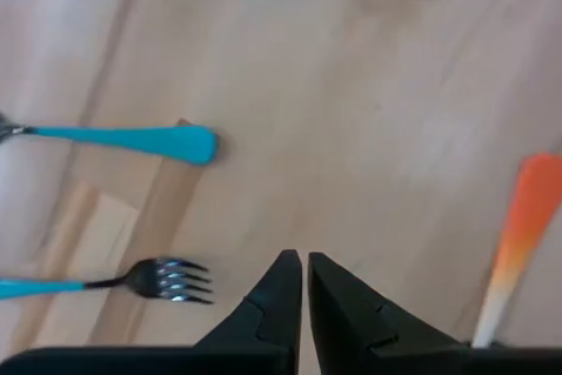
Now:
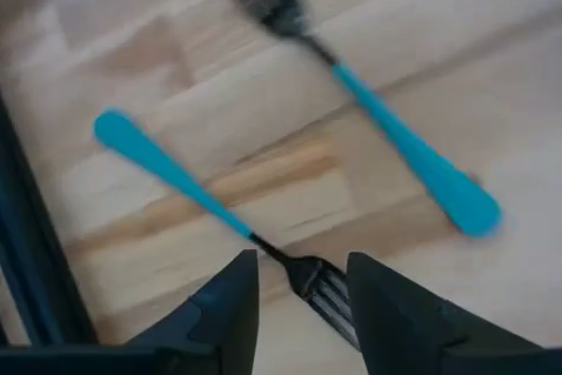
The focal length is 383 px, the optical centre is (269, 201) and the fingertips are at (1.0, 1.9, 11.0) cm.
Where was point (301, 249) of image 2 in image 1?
[126, 265]
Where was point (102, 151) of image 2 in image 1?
out of view
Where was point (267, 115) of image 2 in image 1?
[34, 197]
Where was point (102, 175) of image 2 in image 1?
out of view
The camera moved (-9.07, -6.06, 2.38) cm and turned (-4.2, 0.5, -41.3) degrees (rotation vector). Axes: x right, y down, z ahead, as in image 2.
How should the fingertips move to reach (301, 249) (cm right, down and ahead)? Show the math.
In image 1: (126, 265)
Lens distortion: small
With the camera's turn undone = (126, 265) rotated by (4.2, -0.5, 41.3) degrees = (125, 128)
Disparity in x = 125 − 301 = -176 px
Pixels from centre = 125 − 269 = -144 px
Depth = (focal length × move right − pixels from centre × move ahead) / disparity = (383 × (-9.07) − (-144) × 2.38) / (-176) = (-3473.81 − (-342.72)) / (-176) = -3131.09 / (-176) = 17.8 cm
Right of the camera = (x − centre x) × depth / focal length = (301 − 269) × 17.8 / 383 = 1.5 cm
Down from the camera = (y − centre y) × depth / focal length = (249 − 201) × 17.8 / 383 = 2.2 cm
From the fingertips = (right, down, depth) − fingertips = (1.5, 2.2, 17.8) − (1.0, 1.9, 11.0) = (0.5, 0.3, 6.8) cm
Is that point where the fingertips would close? no
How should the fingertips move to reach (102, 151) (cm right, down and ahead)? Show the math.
In image 1: out of view, so can't triangulate
Depth by eye ≈ 19.5 cm
Right of the camera = (x − centre x) × depth / focal length = (102 − 269) × 19.5 / 383 = -8.5 cm
Down from the camera = (y − centre y) × depth / focal length = (151 − 201) × 19.5 / 383 = -2.5 cm
From the fingertips = (right, down, depth) − fingertips = (-8.5, -2.5, 19.5) − (1.0, 1.9, 11.0) = (-9.5, -4.4, 8.5) cm
Is that point where the fingertips would close? no
